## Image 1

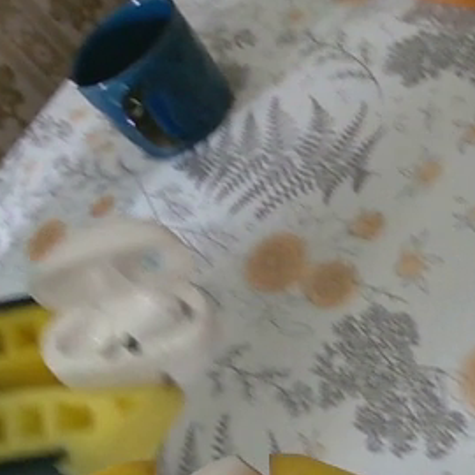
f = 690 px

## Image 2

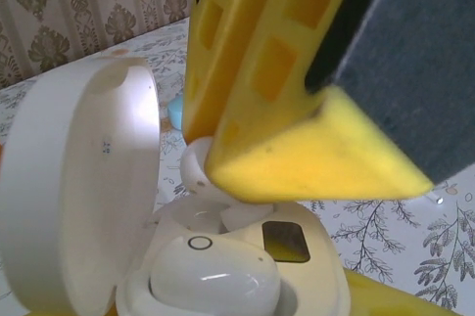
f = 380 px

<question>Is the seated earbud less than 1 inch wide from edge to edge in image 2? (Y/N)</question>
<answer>Y.</answer>
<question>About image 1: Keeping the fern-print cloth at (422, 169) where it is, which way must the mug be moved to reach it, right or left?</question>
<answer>Right.</answer>
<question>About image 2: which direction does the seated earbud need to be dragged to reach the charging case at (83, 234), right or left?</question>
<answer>Left.</answer>
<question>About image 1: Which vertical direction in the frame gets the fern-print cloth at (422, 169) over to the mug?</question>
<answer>Up.</answer>
